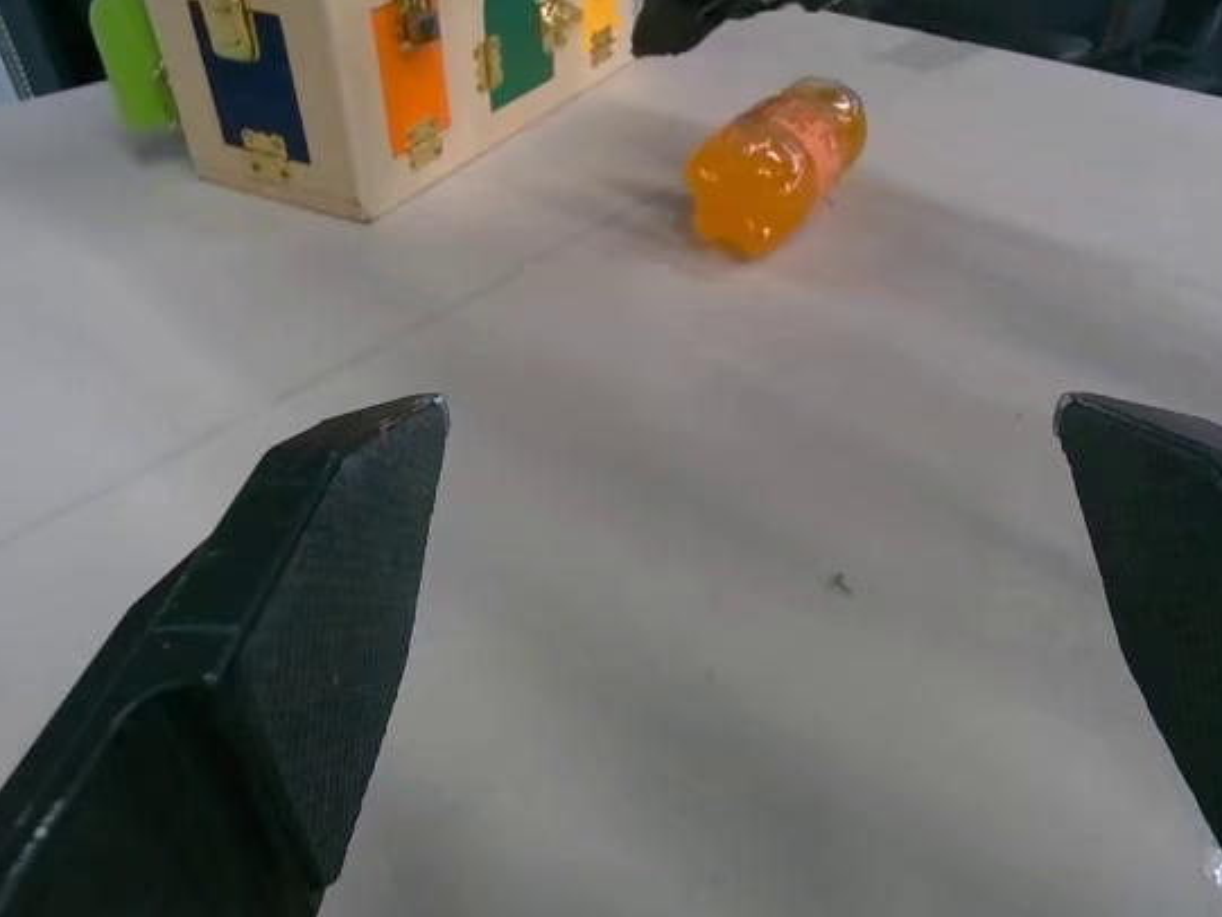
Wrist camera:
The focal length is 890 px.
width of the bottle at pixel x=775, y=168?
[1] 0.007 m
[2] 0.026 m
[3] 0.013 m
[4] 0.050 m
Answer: 4
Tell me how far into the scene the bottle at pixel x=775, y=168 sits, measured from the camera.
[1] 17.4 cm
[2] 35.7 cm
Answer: 2
